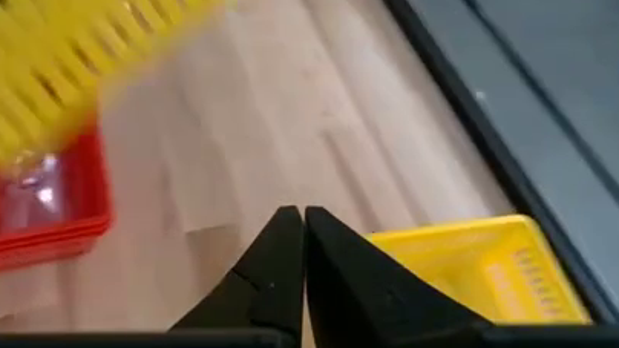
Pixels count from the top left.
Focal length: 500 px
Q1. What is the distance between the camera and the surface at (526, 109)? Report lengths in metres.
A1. I'd estimate 1.90 m.

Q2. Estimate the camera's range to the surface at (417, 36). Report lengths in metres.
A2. I'd estimate 0.52 m.

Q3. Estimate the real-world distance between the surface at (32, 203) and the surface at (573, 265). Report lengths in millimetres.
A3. My estimate is 402 mm.

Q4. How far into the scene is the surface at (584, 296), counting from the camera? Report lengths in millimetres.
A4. The camera is 403 mm from the surface at (584, 296).

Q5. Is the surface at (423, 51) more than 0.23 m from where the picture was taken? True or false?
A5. true

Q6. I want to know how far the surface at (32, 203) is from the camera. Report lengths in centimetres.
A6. I'd estimate 32 cm.

